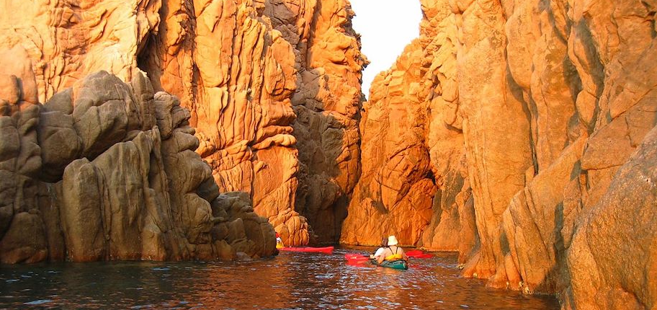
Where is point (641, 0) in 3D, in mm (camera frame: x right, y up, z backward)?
(6505, 3211, -14260)

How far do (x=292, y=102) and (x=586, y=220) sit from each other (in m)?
58.9

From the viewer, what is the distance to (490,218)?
26038mm

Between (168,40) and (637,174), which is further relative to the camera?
(168,40)

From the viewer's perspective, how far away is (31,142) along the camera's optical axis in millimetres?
28433

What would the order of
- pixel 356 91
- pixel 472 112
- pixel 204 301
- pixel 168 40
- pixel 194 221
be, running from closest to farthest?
1. pixel 204 301
2. pixel 472 112
3. pixel 194 221
4. pixel 168 40
5. pixel 356 91

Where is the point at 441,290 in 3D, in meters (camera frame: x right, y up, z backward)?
(3.56, -4.26, -21.61)

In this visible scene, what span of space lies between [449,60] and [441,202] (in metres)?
12.2

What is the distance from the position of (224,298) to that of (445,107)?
3474cm

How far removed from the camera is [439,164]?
55.7 meters

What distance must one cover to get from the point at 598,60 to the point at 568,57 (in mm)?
3199

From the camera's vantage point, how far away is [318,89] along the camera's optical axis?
7025 centimetres

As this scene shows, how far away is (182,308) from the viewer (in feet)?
55.6

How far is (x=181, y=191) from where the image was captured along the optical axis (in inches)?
1367

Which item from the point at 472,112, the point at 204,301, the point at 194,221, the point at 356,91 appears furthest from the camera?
the point at 356,91

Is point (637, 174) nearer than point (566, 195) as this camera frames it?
Yes

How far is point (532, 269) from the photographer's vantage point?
18.5 m

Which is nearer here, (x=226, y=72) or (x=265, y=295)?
(x=265, y=295)

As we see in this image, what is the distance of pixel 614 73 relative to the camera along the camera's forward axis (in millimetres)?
14189

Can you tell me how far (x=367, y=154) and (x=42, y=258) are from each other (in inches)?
1796

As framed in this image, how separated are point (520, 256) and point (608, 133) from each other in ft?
21.7

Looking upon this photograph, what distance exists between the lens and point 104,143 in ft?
104

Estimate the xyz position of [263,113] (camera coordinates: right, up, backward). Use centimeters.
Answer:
(-559, 355, -5913)
